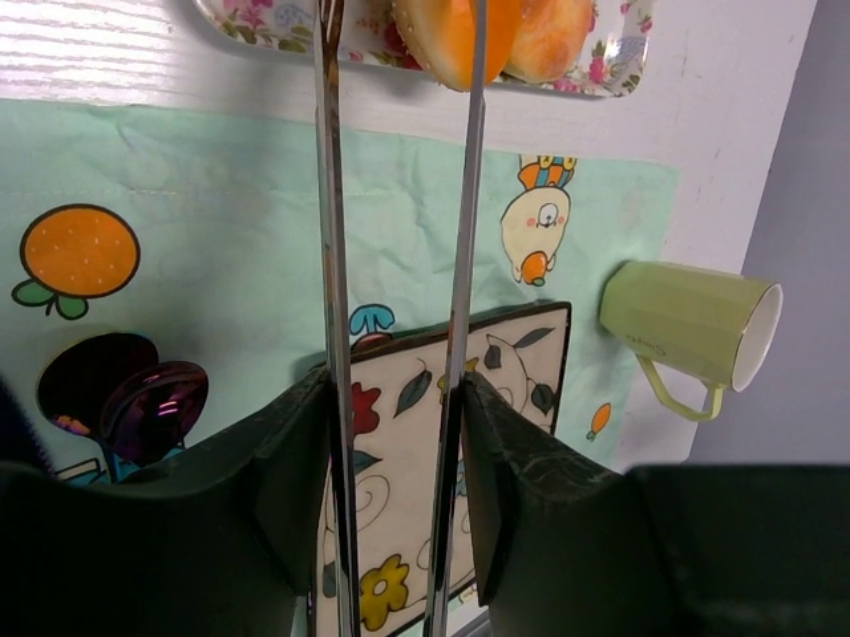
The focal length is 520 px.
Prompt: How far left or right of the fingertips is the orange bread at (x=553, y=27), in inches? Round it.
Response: 3 inches to the right, approximately.

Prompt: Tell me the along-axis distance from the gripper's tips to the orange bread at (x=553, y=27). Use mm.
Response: Something like 177 millimetres.

